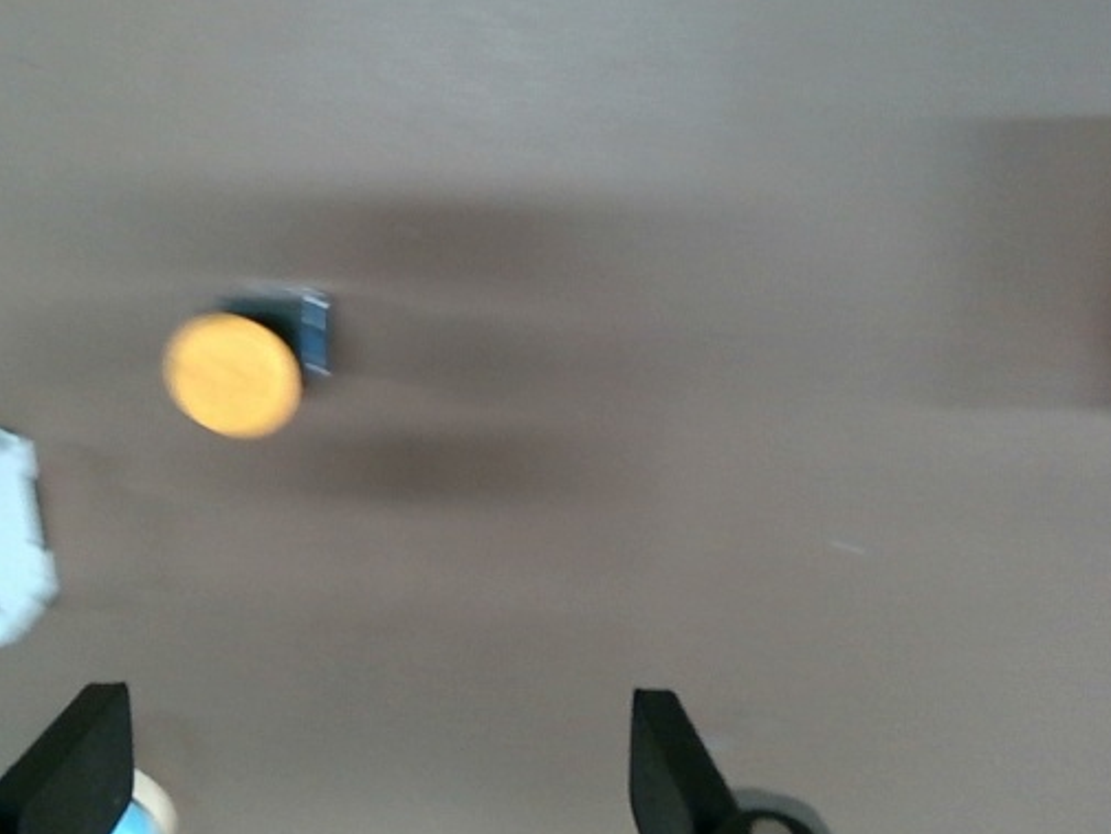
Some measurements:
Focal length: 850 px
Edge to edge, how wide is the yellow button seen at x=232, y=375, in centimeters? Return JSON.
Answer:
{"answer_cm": 4.2}
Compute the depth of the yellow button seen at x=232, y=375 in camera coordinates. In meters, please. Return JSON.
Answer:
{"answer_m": 0.267}
